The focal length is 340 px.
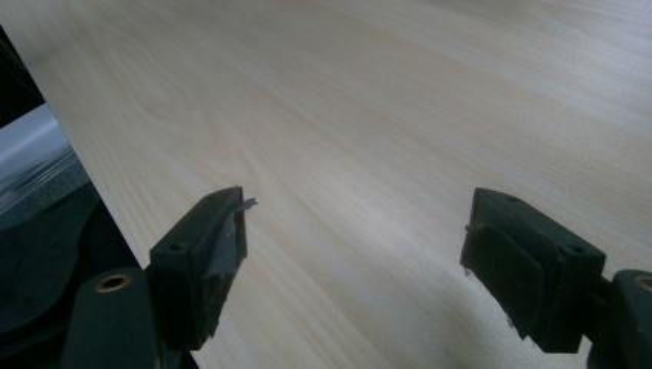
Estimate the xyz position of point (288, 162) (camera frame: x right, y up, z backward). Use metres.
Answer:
(-0.019, 0.011, -0.170)

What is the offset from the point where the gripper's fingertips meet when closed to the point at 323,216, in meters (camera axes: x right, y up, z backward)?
(-0.010, -0.008, -0.038)

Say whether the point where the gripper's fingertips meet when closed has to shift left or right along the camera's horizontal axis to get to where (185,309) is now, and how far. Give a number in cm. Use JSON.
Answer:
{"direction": "left", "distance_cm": 3.7}

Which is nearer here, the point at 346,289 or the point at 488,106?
the point at 346,289

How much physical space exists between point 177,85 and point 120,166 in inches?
2.65

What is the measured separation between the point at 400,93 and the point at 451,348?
0.125m

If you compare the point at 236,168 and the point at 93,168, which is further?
the point at 93,168

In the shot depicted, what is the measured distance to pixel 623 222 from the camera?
0.125 meters

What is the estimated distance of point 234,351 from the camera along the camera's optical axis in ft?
0.417

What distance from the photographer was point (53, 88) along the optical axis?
252 mm

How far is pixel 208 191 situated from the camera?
0.170 meters

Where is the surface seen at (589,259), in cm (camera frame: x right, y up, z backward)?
(4.8, -1.4, -6.0)

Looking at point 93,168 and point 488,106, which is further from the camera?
point 93,168

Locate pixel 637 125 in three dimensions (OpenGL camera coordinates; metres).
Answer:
(0.135, 0.026, -0.144)

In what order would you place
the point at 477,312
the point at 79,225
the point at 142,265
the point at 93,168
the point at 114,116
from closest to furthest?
1. the point at 477,312
2. the point at 142,265
3. the point at 93,168
4. the point at 114,116
5. the point at 79,225

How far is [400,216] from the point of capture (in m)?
0.143

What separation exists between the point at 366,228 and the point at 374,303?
0.031m

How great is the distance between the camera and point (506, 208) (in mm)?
78

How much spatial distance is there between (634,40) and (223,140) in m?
0.220

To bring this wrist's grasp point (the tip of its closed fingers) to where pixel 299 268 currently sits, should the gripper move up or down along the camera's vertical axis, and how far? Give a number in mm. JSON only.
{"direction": "down", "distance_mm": 29}

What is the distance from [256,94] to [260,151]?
0.045 m

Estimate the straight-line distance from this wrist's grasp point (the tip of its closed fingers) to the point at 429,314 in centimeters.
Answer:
5.1

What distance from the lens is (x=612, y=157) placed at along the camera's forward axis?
0.139m

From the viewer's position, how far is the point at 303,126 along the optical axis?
0.182 m

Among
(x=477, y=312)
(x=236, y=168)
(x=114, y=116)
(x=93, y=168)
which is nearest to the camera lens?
(x=477, y=312)

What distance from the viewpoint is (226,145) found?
0.185m

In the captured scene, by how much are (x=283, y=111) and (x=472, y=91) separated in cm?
10.2
